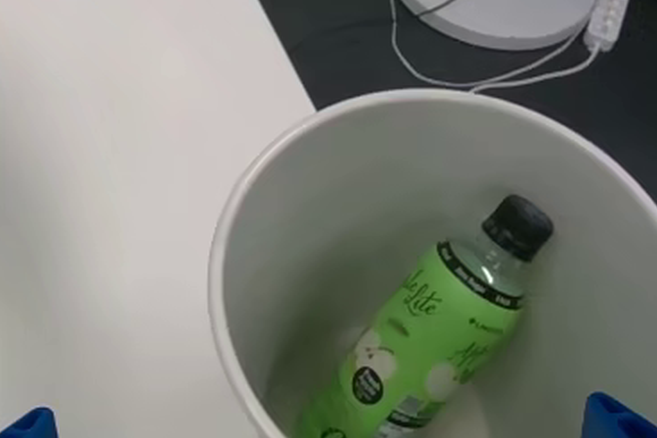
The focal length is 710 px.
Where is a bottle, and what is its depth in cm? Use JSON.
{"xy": [452, 310], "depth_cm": 36.1}
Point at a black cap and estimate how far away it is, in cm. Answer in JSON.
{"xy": [518, 226], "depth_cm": 35.7}
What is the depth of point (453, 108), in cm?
35.0
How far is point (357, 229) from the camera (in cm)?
42.2
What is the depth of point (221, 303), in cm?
27.4
